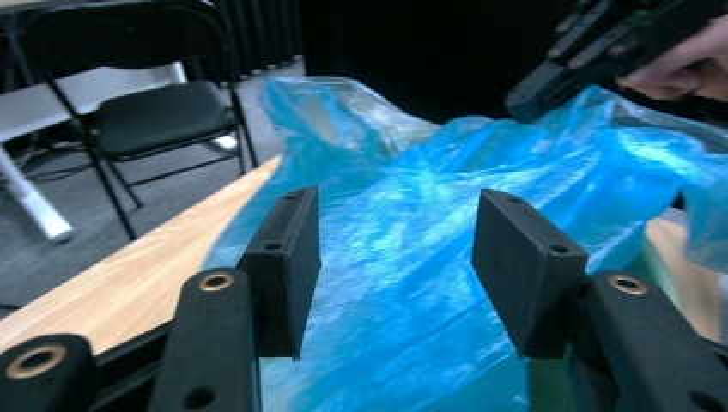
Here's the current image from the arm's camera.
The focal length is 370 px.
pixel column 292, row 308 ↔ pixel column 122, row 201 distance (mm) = 1677
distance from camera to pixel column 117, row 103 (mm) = 1162
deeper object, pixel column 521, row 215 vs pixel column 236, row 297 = pixel column 521, row 215
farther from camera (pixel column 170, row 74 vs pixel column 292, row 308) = pixel column 170, row 74
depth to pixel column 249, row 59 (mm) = 2331
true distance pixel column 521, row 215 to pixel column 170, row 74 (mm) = 1969
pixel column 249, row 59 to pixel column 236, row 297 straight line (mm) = 2549
